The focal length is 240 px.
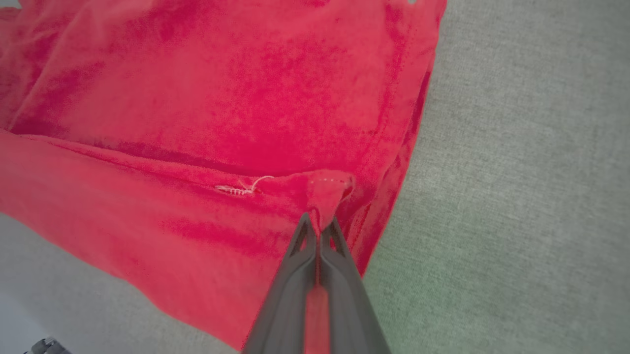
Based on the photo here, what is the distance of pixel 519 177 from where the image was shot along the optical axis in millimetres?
124

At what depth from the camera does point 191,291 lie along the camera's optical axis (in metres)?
0.143

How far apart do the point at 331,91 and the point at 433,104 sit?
0.058 meters

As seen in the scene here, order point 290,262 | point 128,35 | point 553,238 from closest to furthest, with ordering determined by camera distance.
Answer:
point 290,262 < point 553,238 < point 128,35

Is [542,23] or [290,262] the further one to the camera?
[542,23]

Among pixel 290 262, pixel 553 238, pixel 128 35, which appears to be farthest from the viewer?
pixel 128 35

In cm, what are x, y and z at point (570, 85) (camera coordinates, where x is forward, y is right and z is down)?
(12.9, 14.3, -5.1)

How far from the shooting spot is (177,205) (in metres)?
0.144

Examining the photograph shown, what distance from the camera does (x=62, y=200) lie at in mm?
165

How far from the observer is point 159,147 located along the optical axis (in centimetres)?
16.1

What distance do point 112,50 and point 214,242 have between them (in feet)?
0.551

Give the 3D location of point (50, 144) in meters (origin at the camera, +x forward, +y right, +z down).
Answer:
(0.169, -0.192, -0.024)

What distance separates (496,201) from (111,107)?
0.257m

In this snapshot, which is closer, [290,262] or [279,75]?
[290,262]

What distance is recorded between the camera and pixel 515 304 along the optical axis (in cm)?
11.6

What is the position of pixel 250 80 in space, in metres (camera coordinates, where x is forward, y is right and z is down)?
(0.154, -0.040, -0.061)

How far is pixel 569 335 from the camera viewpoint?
0.111m

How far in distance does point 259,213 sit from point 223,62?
4.04 inches

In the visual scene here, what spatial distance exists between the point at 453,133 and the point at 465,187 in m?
0.030

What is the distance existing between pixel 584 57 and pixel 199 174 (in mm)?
235

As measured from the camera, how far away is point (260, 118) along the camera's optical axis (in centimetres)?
14.9

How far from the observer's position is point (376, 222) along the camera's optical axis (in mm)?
132
